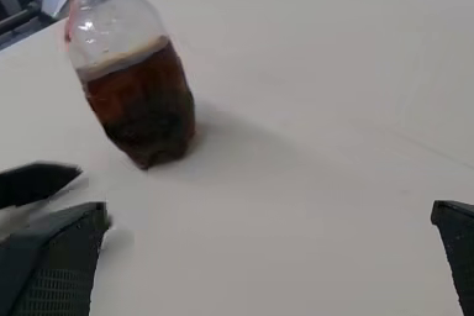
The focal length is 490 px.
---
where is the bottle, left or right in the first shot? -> left
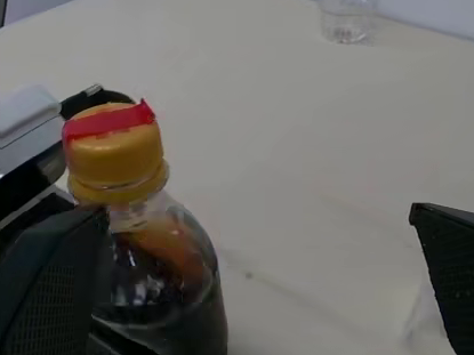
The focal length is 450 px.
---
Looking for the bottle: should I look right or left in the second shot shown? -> left
